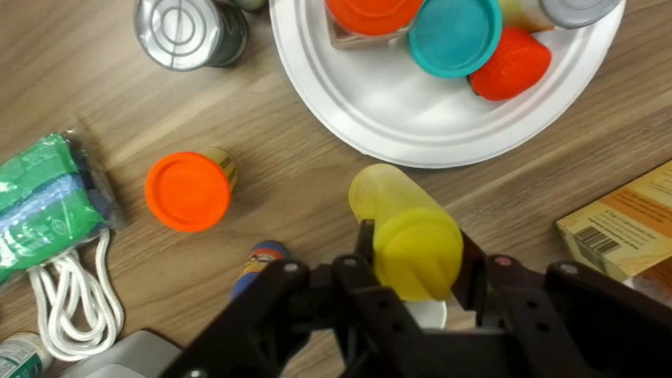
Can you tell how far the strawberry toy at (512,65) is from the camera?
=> 22.2 cm.
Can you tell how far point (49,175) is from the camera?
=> 25.6 cm.
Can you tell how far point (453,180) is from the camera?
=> 29.1 cm.
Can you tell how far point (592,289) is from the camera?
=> 11.0 cm.
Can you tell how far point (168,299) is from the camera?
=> 32.3 cm.
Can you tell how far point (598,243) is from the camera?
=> 25.8 cm.
